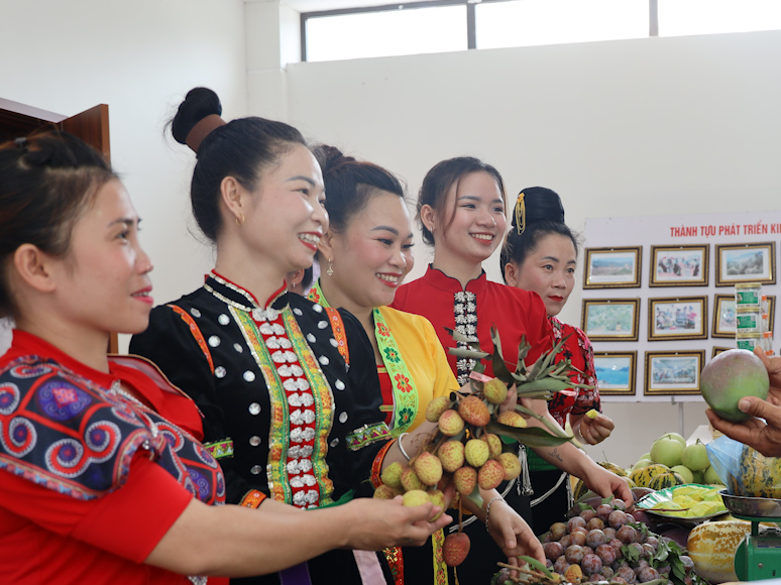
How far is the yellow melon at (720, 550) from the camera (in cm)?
199.0
